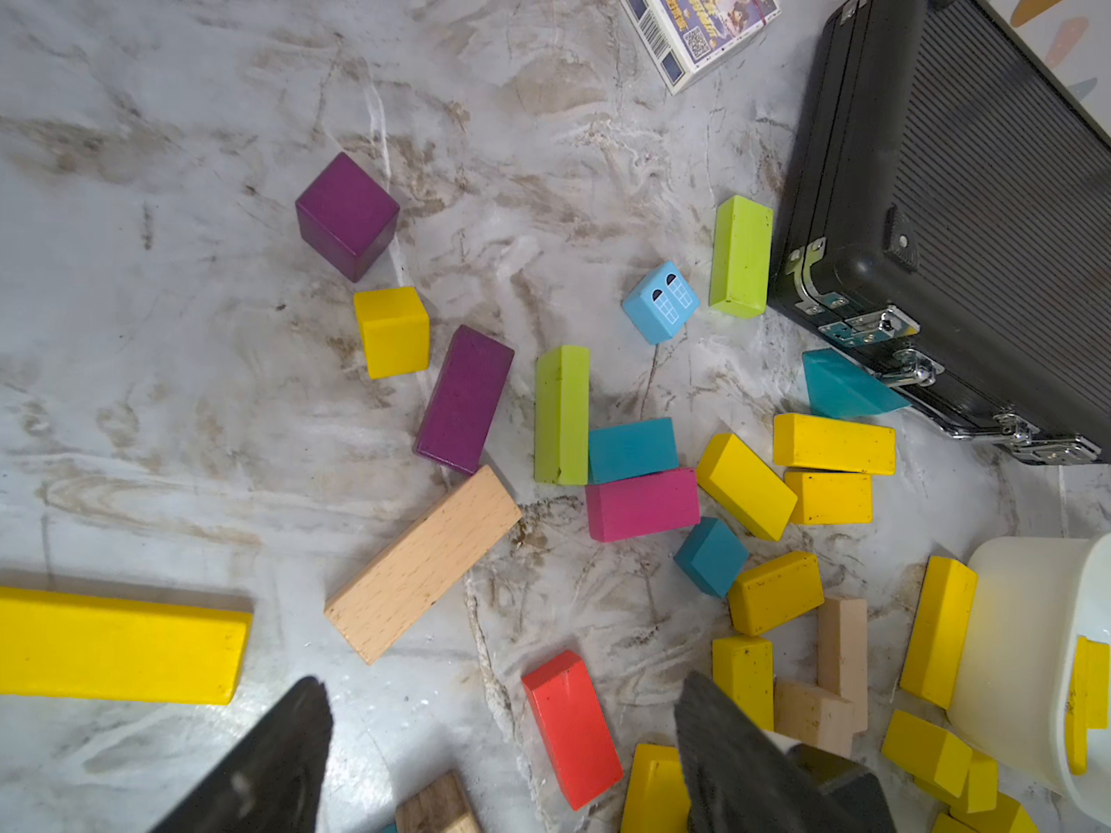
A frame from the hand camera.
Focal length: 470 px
A sideways reach starts at the purple block at (472, 380) and ends at the pink block at (648, 505). Which image direction is that, left or right?
(A) right
(B) left
Answer:
(A)
Turned a quarter turn clockwise, would the purple block at (472, 380) sit above the pink block at (648, 505) in the picture?
(A) no
(B) yes
Answer:
(B)
